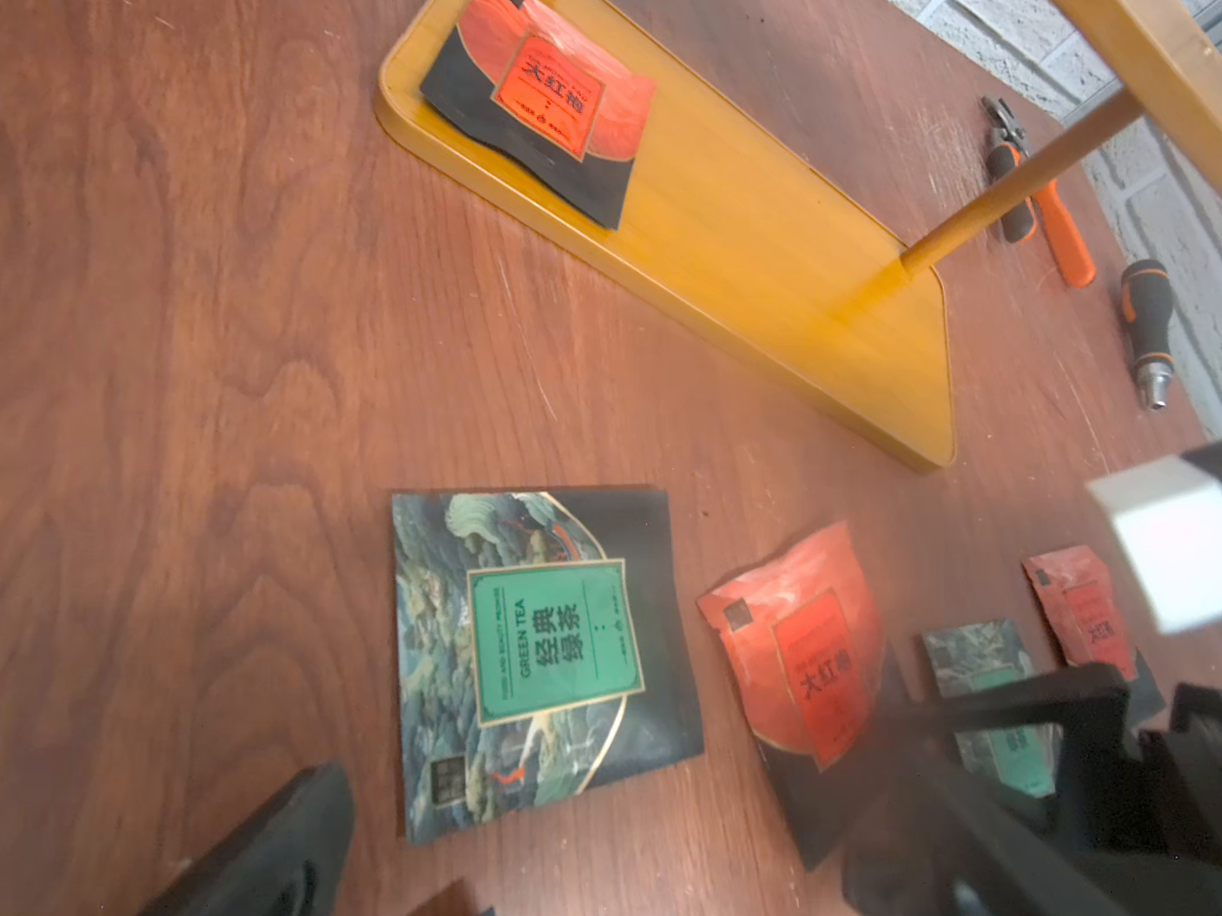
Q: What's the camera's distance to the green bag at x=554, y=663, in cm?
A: 16.5cm
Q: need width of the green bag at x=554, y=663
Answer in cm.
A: 8.7cm
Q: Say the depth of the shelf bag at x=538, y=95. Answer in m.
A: 0.224m
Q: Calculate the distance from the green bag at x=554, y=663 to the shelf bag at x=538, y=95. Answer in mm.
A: 194mm
